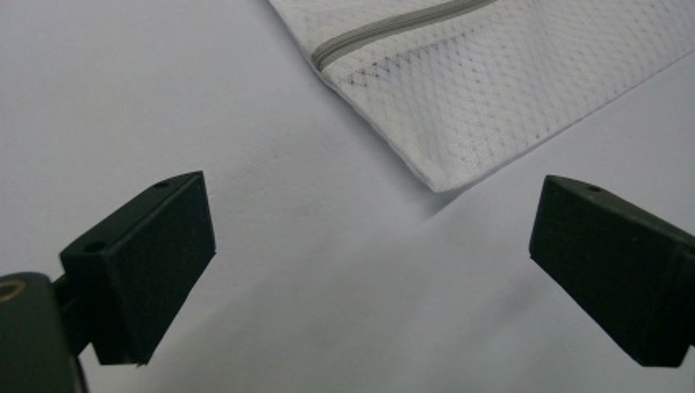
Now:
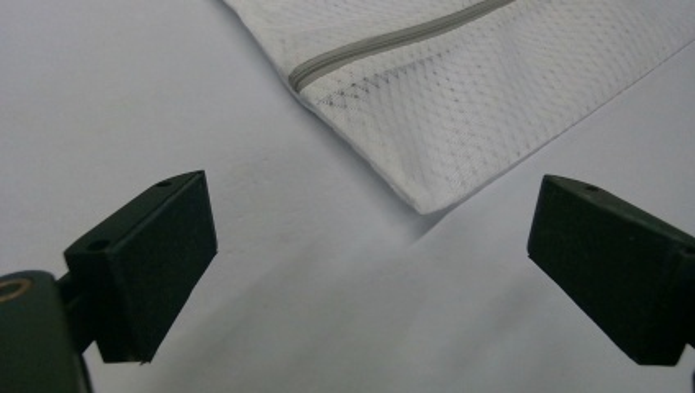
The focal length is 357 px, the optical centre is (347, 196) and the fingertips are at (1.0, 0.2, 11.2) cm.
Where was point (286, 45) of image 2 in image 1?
[310, 23]
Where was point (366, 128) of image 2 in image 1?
[385, 107]
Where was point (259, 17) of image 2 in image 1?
out of view
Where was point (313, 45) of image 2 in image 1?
[337, 23]
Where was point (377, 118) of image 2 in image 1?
[397, 98]
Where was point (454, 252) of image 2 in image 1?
[466, 231]
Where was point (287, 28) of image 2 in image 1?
[312, 7]
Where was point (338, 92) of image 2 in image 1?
[359, 71]
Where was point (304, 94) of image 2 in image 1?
[325, 72]
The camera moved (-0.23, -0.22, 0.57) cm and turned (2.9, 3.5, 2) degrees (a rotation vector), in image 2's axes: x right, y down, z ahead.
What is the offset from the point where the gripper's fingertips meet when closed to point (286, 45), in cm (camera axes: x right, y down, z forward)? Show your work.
In image 1: (310, 23)
Lens distortion: small
Corrected for the turn = (310, 23) rotated by (-2.9, -3.5, -2) degrees = (283, 45)
Shift in x = 283 − 286 = -3 px, too small to triangulate
Depth by eye ≈ 17.4 cm
Right of the camera = (x − centre x) × depth / focal length = (286 − 347) × 17.4 / 357 = -3.0 cm
Down from the camera = (y − centre y) × depth / focal length = (45 − 196) × 17.4 / 357 = -7.4 cm
From the fingertips = (right, down, depth) − fingertips = (-3.0, -7.4, 17.4) − (1.0, 0.2, 11.2) = (-4.0, -7.6, 6.2) cm
Between the fingers? no
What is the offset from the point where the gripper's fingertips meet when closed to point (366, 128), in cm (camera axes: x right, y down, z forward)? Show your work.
In image 1: (385, 107)
Lens distortion: small
Corrected for the turn = (385, 107) rotated by (-2.9, -3.5, -2) degrees = (360, 125)
Shift in x = 360 − 366 = -6 px, too small to triangulate
Depth by eye ≈ 15.8 cm
Right of the camera = (x − centre x) × depth / focal length = (366 − 347) × 15.8 / 357 = 0.8 cm
Down from the camera = (y − centre y) × depth / focal length = (128 − 196) × 15.8 / 357 = -3.0 cm
From the fingertips = (right, down, depth) − fingertips = (0.8, -3.0, 15.8) − (1.0, 0.2, 11.2) = (-0.2, -3.2, 4.6) cm
Between the fingers? no
